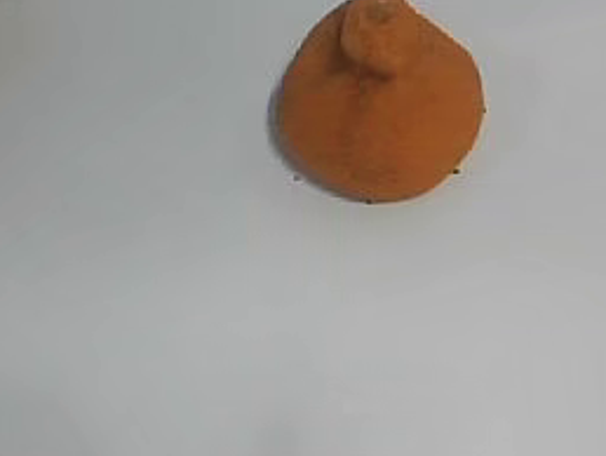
* **the orange at (381, 99) camera depth:** 44.4 cm
* **depth at the spot at pixel (177, 391):** 42.1 cm
* **camera-to-spot at pixel (177, 163) distance:** 49.0 cm
* **measured depth of the spot at pixel (128, 3):** 55.8 cm
* **the spot at pixel (90, 149) depth value:** 49.9 cm
